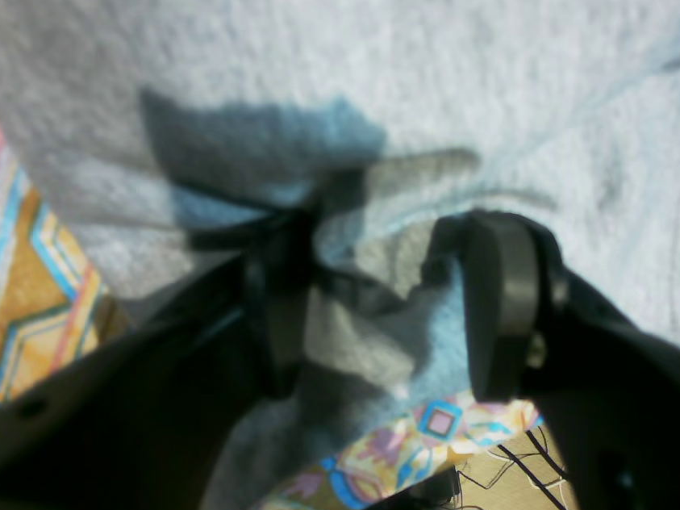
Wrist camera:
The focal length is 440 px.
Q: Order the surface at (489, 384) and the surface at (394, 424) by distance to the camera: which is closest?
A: The surface at (489, 384).
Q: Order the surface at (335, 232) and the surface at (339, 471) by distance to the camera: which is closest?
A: The surface at (335, 232).
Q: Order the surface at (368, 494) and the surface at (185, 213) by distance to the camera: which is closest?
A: The surface at (185, 213).
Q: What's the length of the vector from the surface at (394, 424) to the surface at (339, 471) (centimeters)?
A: Around 2.4 centimetres.
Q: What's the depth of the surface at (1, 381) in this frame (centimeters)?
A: Around 12.1 centimetres.
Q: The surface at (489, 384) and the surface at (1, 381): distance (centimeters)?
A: Around 12.0 centimetres.
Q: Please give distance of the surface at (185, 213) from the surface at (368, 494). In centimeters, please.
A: Around 11.2 centimetres.
